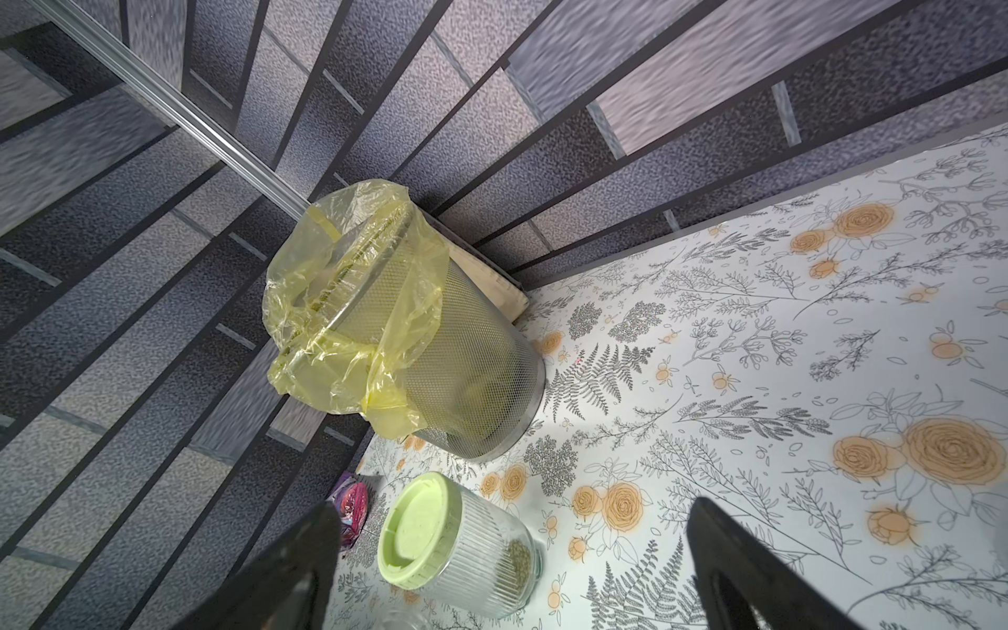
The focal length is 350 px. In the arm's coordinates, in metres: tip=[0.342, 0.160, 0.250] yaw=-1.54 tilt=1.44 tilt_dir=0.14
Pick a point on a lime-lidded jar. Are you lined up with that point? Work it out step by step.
Lime-lidded jar: at (457, 552)
Where the gripper would land if lowered straight down: below the picture
Error right in the picture: about -0.163 m
Error up in the picture: about 0.073 m
Picture right, in the arm's axes = (cos(yaw), sin(yaw)) = (cos(-1.54), sin(-1.54)) = (0.031, -1.000)
Picture up, in the arm's axes = (-sin(yaw), cos(yaw)) = (1.000, 0.031)
Move = error right * picture right + error up * picture up = -0.163 * (0.031, -1.000) + 0.073 * (1.000, 0.031) = (0.068, 0.165) m
Goal = tip + move = (0.342, 0.160) + (0.068, 0.165) = (0.410, 0.325) m
Length of the move = sqrt(0.068^2 + 0.165^2) = 0.178 m
Lined up (within 0.02 m)? 0.178 >= 0.02, so no
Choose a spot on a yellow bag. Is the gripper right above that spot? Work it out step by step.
Yellow bag: at (337, 368)
Where the gripper would land if lowered straight down: below the picture
Error right in the picture: about -0.211 m
Error up in the picture: about 0.192 m
Picture right, in the arm's axes = (cos(yaw), sin(yaw)) = (cos(-1.54), sin(-1.54)) = (0.031, -1.000)
Picture up, in the arm's axes = (-sin(yaw), cos(yaw)) = (1.000, 0.031)
Move = error right * picture right + error up * picture up = -0.211 * (0.031, -1.000) + 0.192 * (1.000, 0.031) = (0.185, 0.217) m
Goal = tip + move = (0.342, 0.160) + (0.185, 0.217) = (0.527, 0.377) m
Length of the move = sqrt(0.185^2 + 0.217^2) = 0.285 m
Lined up (within 0.02 m)? 0.285 >= 0.02, so no
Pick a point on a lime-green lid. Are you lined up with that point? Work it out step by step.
Lime-green lid: at (425, 515)
Where the gripper would land if lowered straight down: below the picture
Error right in the picture: about -0.185 m
Error up in the picture: about 0.099 m
Picture right, in the arm's axes = (cos(yaw), sin(yaw)) = (cos(-1.54), sin(-1.54)) = (0.031, -1.000)
Picture up, in the arm's axes = (-sin(yaw), cos(yaw)) = (1.000, 0.031)
Move = error right * picture right + error up * picture up = -0.185 * (0.031, -1.000) + 0.099 * (1.000, 0.031) = (0.093, 0.188) m
Goal = tip + move = (0.342, 0.160) + (0.093, 0.188) = (0.435, 0.348) m
Length of the move = sqrt(0.093^2 + 0.188^2) = 0.210 m
Lined up (within 0.02 m)? 0.210 >= 0.02, so no
